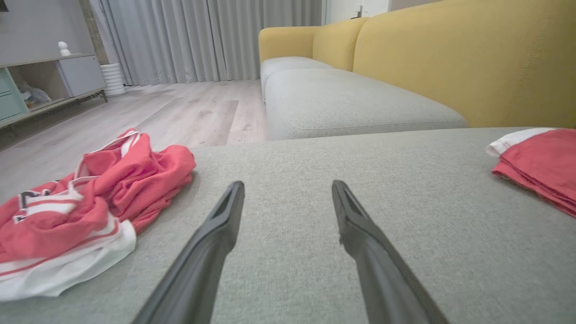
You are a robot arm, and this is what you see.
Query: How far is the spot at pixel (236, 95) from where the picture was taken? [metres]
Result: The spot at pixel (236, 95) sits about 2.46m away.
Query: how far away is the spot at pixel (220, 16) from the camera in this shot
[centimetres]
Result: The camera is 300cm from the spot at pixel (220, 16).
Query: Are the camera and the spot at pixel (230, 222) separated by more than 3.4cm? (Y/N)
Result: Y
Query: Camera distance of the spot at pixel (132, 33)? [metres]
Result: Around 2.93m.
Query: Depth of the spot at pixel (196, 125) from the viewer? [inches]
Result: It's 63in away.
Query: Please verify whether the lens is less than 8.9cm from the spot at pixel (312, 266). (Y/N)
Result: N
